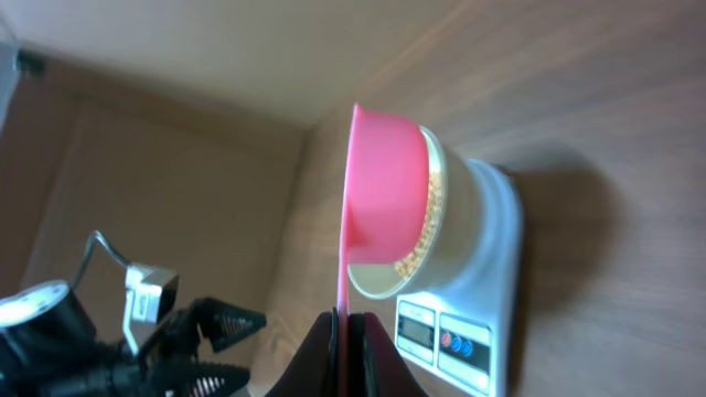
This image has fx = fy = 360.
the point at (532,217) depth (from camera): 315 millimeters
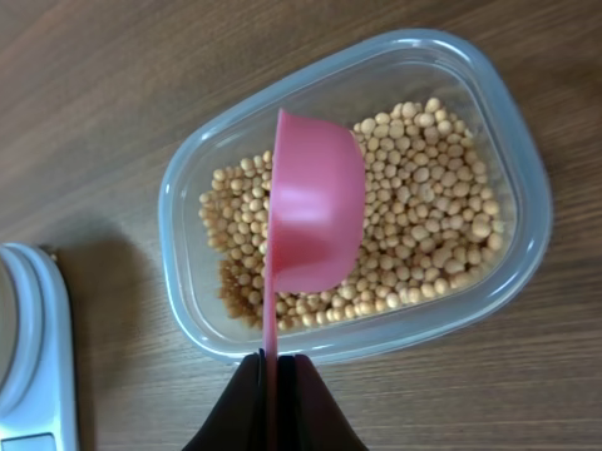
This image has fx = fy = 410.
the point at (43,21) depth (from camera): 423 millimeters
